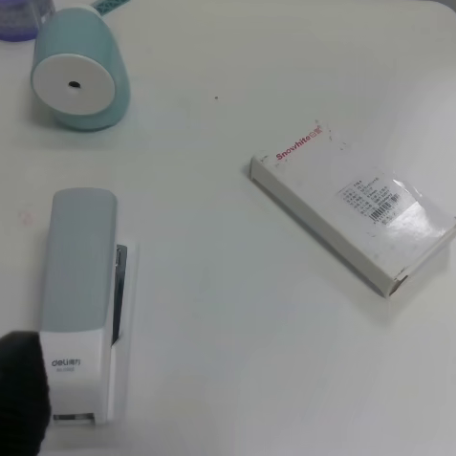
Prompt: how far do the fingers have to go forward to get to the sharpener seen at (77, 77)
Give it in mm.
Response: 352 millimeters

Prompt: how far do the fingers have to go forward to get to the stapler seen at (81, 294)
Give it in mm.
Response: 205 millimeters

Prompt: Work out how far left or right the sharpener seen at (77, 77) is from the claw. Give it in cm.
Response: left: 14.2 centimeters

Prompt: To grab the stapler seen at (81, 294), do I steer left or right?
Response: left

